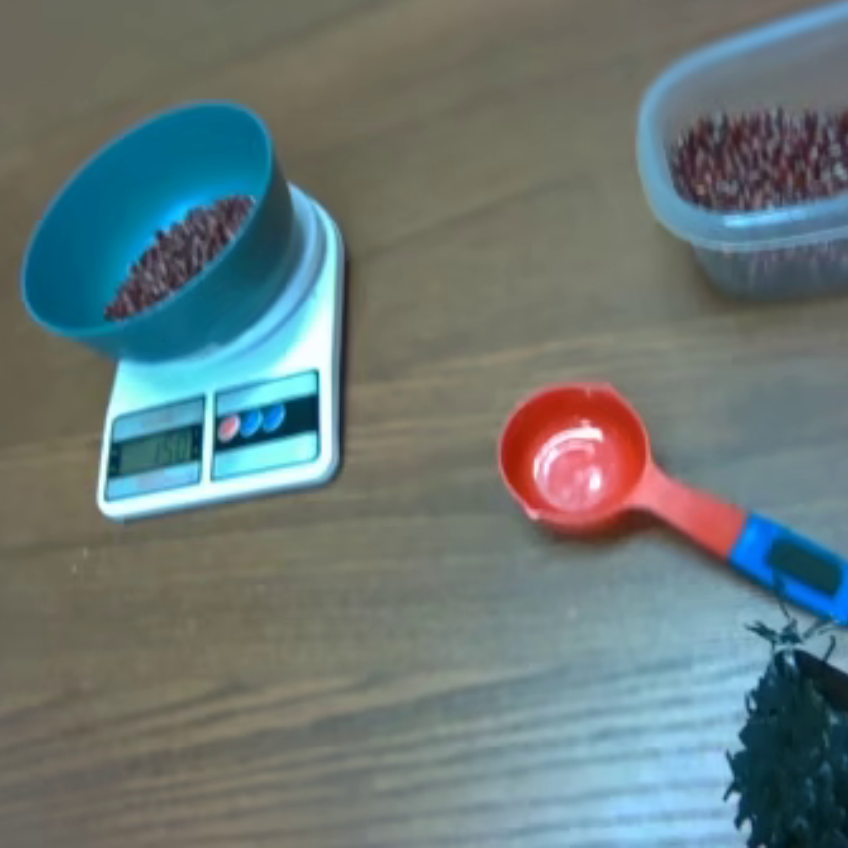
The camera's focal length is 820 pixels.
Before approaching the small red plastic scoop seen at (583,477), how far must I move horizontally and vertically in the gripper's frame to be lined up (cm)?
Right: 10 cm; down: 12 cm.

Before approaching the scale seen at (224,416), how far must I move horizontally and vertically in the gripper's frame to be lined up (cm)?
Left: 8 cm; down: 14 cm.

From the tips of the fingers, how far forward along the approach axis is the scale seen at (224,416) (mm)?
348 mm.

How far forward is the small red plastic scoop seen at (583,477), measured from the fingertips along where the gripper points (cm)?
24 cm.

